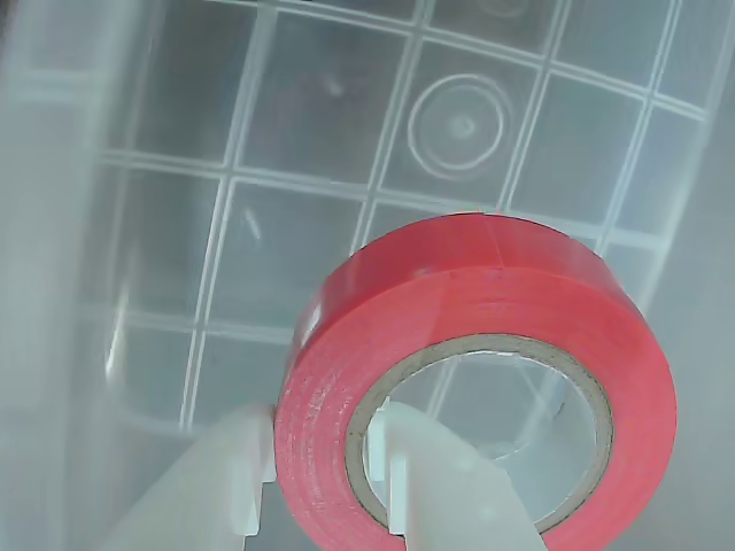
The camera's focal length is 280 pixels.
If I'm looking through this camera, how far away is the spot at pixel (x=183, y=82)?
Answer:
roughly 22.6 cm
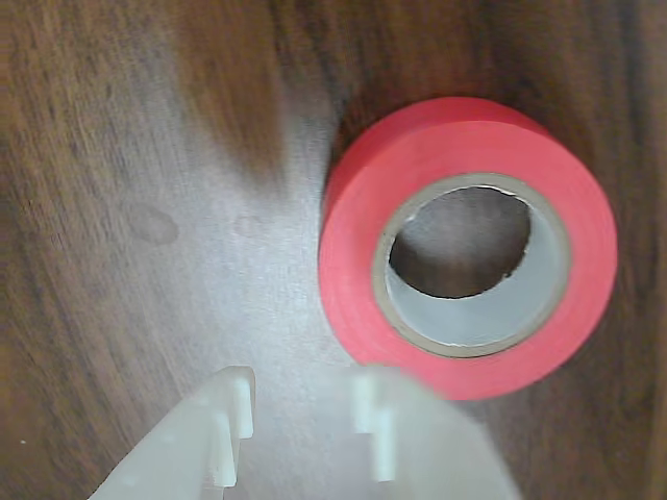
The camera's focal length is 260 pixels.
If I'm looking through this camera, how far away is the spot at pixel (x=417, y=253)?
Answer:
roughly 15.3 cm
